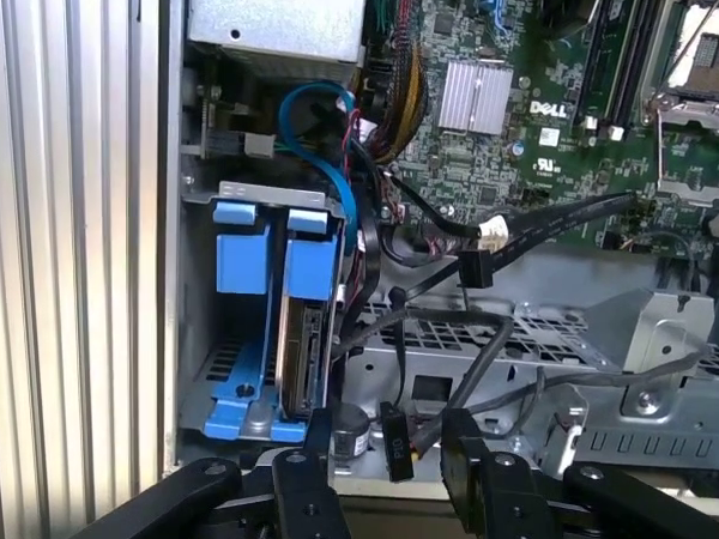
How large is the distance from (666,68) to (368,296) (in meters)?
0.262

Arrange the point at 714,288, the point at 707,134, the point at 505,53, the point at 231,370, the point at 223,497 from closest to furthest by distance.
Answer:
the point at 223,497 → the point at 231,370 → the point at 505,53 → the point at 707,134 → the point at 714,288

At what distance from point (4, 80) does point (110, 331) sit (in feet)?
0.624

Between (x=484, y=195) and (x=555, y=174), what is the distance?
0.173 ft

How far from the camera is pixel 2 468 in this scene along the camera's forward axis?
1.290 feet

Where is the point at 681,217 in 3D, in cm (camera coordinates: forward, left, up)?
(35.6, -24.1, 3.9)

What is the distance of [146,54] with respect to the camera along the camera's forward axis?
32.1 centimetres

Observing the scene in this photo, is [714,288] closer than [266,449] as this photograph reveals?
No

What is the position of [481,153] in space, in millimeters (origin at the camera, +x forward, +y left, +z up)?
(333, -85, 81)

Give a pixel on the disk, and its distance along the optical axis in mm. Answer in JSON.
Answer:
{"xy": [301, 347], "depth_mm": 223}

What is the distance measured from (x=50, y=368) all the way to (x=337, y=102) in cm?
31.4

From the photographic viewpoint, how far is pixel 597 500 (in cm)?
9.9

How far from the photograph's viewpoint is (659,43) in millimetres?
321

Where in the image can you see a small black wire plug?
(396, 444)

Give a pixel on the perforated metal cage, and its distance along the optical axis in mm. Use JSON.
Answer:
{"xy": [567, 334], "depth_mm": 346}

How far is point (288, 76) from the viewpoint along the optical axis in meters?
0.227

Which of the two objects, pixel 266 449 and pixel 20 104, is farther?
pixel 20 104

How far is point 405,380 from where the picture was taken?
28.8 centimetres

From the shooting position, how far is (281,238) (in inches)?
8.41

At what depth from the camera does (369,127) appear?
0.924ft

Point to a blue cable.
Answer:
[346,201]
